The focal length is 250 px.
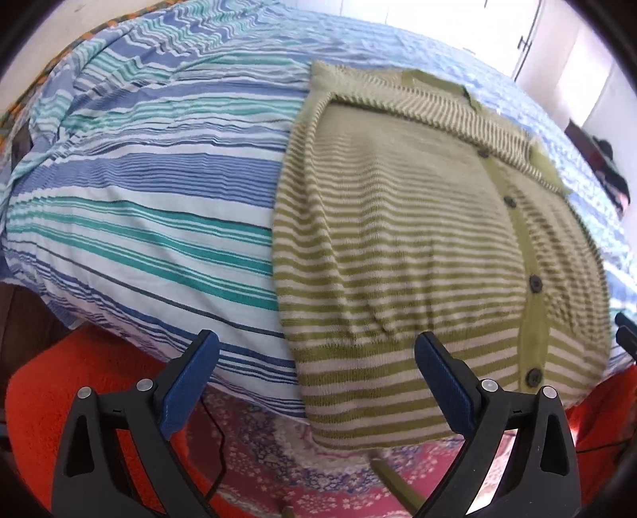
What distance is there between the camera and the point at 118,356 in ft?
0.508

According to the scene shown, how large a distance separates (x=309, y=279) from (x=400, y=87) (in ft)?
1.233

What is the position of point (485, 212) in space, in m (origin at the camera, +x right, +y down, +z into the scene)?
(0.150, -0.045, 0.176)

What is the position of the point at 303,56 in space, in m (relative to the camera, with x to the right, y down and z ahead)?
(-0.024, -0.402, 0.354)

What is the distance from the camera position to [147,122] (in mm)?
224

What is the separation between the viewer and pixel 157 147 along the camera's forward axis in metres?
0.189

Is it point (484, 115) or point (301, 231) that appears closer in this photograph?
point (301, 231)

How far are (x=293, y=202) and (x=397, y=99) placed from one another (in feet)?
0.846

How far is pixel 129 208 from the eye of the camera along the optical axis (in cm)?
14.9

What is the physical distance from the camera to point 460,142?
0.792ft

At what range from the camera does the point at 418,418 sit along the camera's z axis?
0.127m

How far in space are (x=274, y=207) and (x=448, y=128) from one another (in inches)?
10.11

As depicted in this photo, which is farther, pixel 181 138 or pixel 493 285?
pixel 181 138

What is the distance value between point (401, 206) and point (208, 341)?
147 millimetres

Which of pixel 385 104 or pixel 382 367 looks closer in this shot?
pixel 382 367

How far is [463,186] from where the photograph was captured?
18.8 centimetres

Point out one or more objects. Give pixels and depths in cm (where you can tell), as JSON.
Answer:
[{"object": "pink patterned rug", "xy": [259, 454], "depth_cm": 43.5}, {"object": "thin black cable", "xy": [223, 462]}]

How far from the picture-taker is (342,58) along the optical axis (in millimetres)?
367
